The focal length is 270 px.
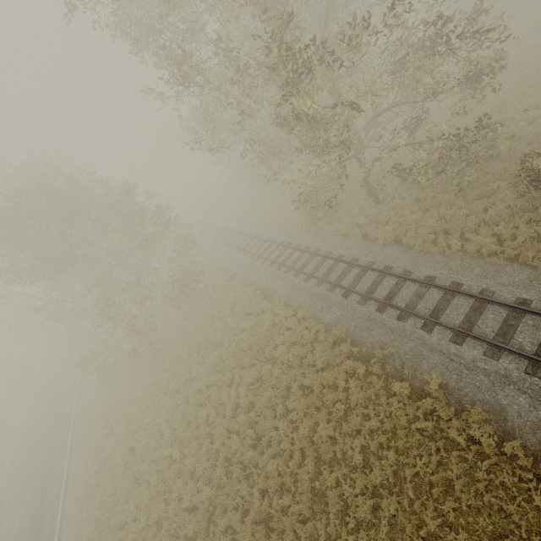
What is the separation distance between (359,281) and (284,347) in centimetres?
517

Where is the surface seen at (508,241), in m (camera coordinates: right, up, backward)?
(9.89, 1.21, -11.24)

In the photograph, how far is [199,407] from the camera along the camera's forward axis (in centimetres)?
1548

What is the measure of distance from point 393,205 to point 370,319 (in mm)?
8459

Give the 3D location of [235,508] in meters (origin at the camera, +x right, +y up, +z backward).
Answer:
(-1.39, -9.46, -10.75)

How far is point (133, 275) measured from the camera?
21000 millimetres

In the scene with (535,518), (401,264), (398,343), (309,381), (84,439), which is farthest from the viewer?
(84,439)

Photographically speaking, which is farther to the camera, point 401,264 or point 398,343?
point 401,264

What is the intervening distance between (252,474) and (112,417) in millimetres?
13202

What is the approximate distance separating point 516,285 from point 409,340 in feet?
13.6

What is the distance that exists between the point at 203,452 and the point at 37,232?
14.4 metres

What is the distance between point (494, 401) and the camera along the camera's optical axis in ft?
26.4

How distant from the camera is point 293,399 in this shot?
40.0ft

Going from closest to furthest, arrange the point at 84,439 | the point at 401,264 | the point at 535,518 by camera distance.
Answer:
the point at 535,518 < the point at 401,264 < the point at 84,439

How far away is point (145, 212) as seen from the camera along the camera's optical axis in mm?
18219

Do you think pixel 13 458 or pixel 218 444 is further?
pixel 13 458

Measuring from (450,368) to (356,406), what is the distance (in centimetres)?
372

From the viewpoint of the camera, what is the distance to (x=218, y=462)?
12.2 m

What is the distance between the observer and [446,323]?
10102 mm

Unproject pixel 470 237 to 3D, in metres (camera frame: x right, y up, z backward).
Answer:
(9.26, 1.51, -12.52)

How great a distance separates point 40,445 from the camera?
2214 cm

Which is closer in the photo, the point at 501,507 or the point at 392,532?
the point at 501,507

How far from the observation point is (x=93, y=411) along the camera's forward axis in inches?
821
